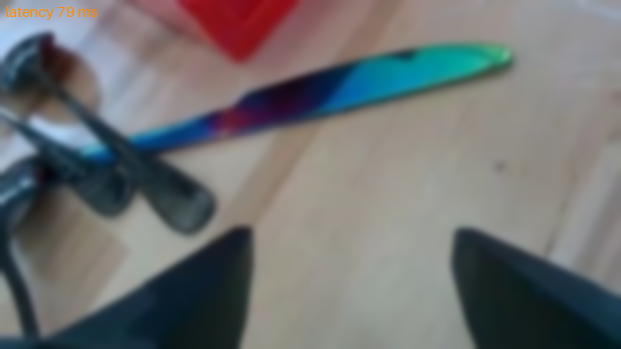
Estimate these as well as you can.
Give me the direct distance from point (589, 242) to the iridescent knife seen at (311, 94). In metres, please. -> Approx. 0.108 m.
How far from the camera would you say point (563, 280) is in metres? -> Approx. 0.075 m.
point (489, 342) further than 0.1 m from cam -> No.
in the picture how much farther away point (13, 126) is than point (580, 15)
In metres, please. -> Approx. 0.075 m.
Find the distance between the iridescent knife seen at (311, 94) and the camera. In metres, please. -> Approx. 0.190 m.
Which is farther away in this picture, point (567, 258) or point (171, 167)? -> Point (171, 167).
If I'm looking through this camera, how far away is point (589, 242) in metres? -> Approx. 0.133 m.
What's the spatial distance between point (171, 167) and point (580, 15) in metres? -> Approx. 0.164 m.
